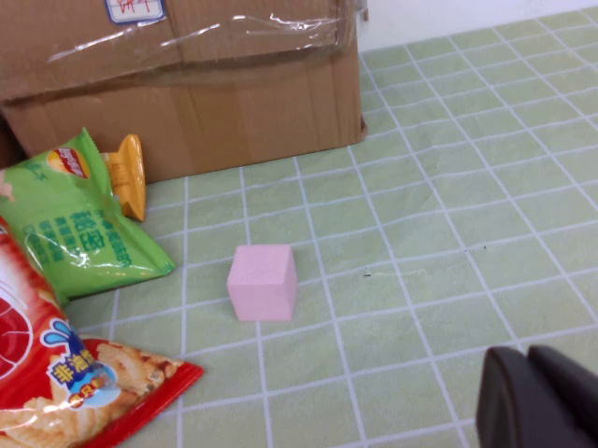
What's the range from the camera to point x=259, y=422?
The estimated depth of point x=259, y=422 from the camera is 12.5 inches.
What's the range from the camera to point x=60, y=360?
The estimated depth of point x=60, y=360 from the camera is 11.5 inches.
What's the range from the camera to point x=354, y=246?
The estimated depth of point x=354, y=246 from the camera is 16.4 inches.
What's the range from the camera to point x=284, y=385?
The estimated depth of point x=284, y=385 from the camera is 13.1 inches.
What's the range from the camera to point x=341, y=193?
The estimated depth of point x=341, y=193 from the camera is 18.3 inches.
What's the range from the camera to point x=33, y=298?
The estimated depth of point x=33, y=298 from the camera is 12.1 inches.
